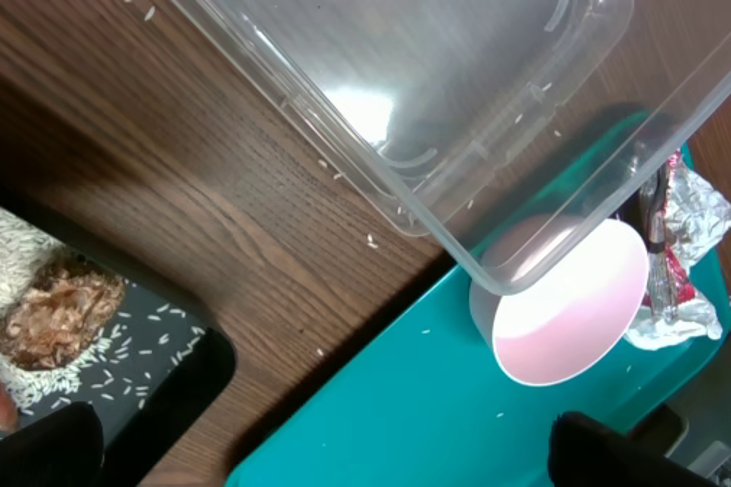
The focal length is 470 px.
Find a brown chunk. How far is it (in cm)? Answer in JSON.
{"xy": [73, 297], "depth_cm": 21.8}
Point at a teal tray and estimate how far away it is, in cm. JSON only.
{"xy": [414, 442], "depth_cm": 37.6}
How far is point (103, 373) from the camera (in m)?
0.263
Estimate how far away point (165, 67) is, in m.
0.214
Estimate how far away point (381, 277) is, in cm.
30.1
